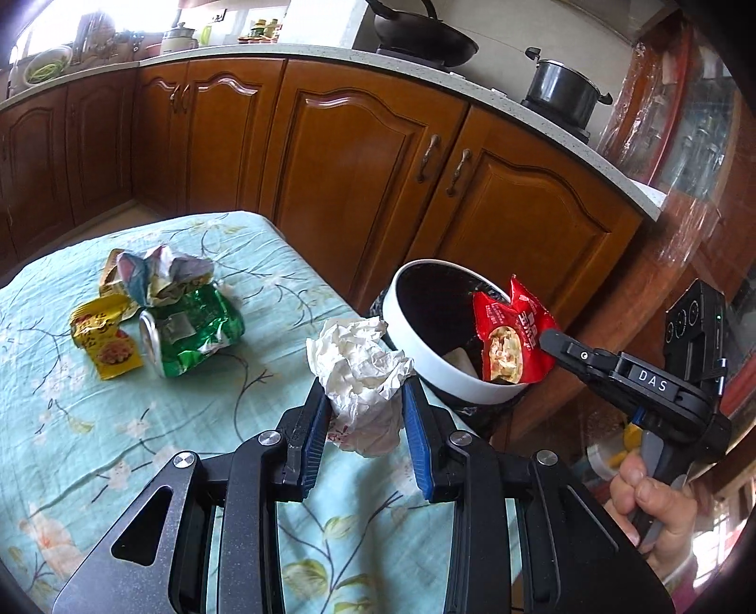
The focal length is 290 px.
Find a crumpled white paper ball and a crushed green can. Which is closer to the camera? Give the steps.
Crumpled white paper ball: at (361, 372), depth ~ 11.0 cm
Crushed green can: at (188, 330), depth ~ 19.6 cm
Comparison: 11.0 < 19.6
Closer: crumpled white paper ball
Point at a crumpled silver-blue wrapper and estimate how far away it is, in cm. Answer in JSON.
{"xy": [160, 274], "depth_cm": 17.6}
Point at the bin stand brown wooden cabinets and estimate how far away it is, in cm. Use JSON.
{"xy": [369, 156], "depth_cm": 58.4}
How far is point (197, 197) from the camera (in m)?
0.869
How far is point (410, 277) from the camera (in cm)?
35.1
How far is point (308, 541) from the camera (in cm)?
13.5
